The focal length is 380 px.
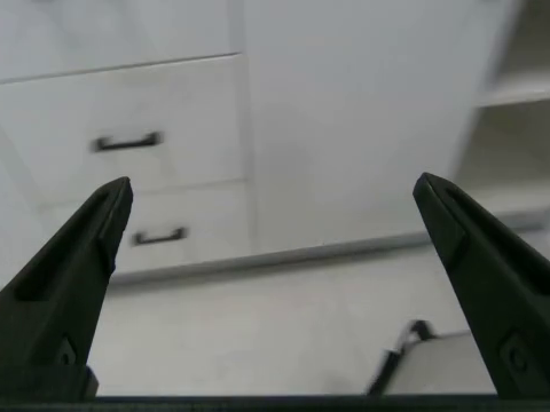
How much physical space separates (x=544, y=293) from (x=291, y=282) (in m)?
0.791

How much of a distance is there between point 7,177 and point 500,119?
3.819 ft

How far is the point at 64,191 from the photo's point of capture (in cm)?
61.2

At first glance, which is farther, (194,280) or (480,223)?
(194,280)

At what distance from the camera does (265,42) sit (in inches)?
20.31

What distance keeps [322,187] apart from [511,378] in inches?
24.58

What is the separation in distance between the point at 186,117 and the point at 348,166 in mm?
299

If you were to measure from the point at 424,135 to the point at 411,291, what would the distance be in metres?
0.362

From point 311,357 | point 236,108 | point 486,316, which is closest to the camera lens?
point 486,316

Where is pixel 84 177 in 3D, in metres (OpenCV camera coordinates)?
(-0.316, -0.046, 0.602)

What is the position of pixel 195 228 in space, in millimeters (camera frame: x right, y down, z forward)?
(-154, 43, 713)

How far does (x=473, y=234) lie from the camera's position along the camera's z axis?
0.341 feet

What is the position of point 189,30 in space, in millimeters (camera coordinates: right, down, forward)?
(-112, -231, 488)

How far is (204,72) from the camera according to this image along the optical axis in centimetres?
52.6

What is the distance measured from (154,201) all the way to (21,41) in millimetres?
303

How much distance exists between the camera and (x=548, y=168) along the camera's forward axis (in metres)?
0.953

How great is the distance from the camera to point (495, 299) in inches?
3.69

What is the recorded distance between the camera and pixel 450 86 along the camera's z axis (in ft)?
2.027

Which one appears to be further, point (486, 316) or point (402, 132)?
point (402, 132)

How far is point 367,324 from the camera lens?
2.613ft

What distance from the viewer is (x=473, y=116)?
664mm

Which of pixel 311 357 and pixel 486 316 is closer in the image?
pixel 486 316

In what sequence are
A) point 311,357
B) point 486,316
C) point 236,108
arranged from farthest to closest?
point 311,357, point 236,108, point 486,316
